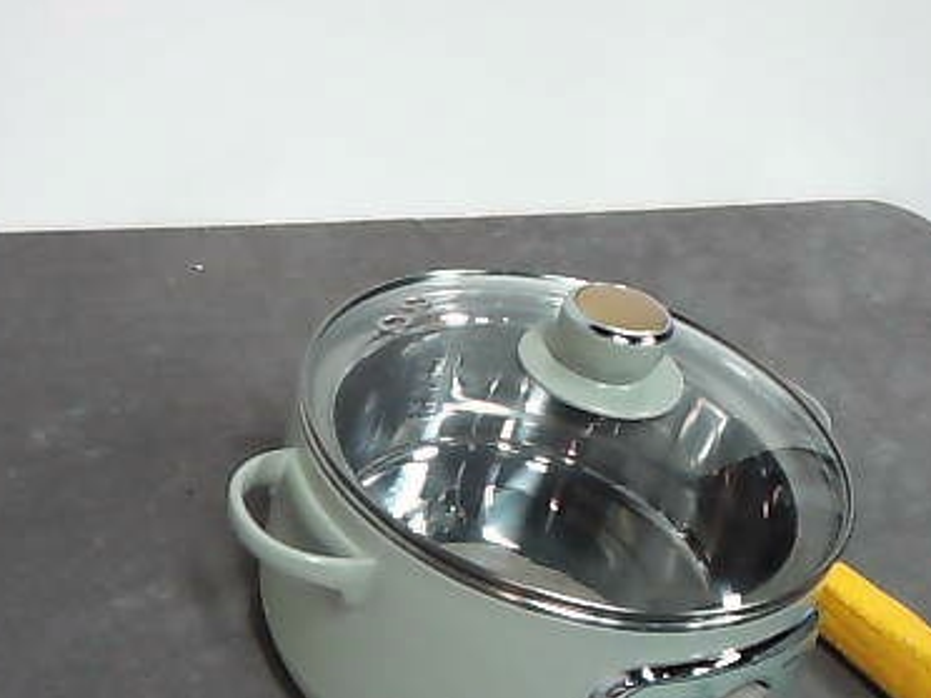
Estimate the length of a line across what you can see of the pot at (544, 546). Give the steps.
Real size ≈ 22.2 cm
Edge pixels: (288, 442), (817, 634)
Size in the image = sqrt((817 - 288)^2 + (634 - 442)^2) = 563 px
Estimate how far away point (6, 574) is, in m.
0.540
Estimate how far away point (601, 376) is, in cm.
44.6
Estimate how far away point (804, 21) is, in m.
0.956
